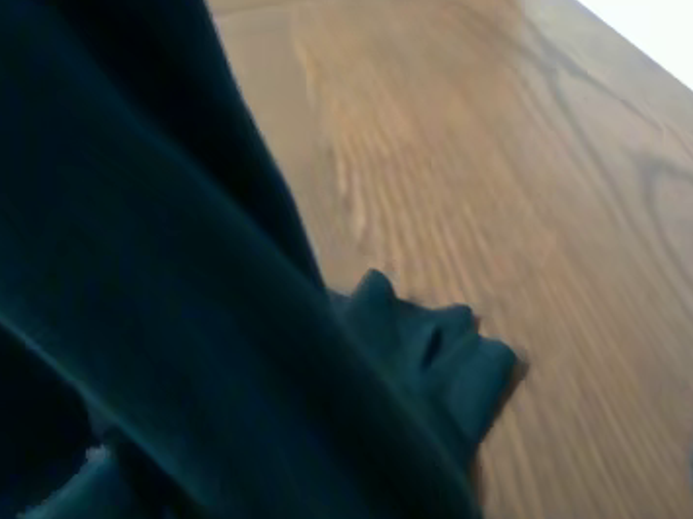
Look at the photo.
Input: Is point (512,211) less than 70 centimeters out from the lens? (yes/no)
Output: Yes
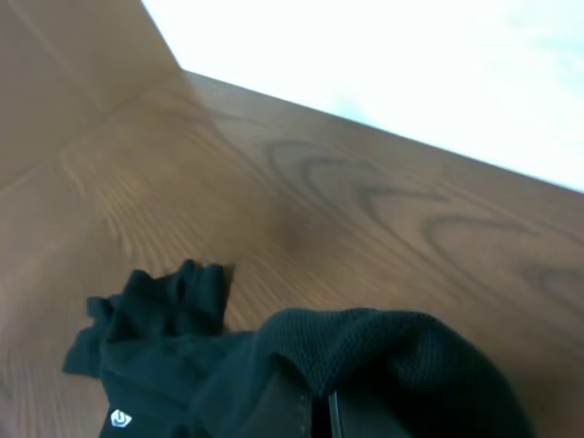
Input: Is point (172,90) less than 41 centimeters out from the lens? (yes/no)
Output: No
